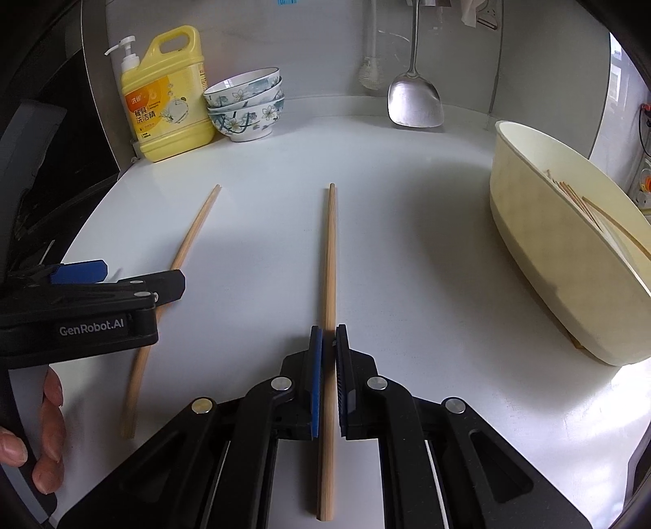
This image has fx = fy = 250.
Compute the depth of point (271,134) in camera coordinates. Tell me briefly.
The camera is 33.3 cm from point (271,134).
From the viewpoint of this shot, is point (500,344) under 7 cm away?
no
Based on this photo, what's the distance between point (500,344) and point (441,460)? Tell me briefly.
Roughly 10.1 cm.
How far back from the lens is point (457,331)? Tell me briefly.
It's about 13.0 cm away.
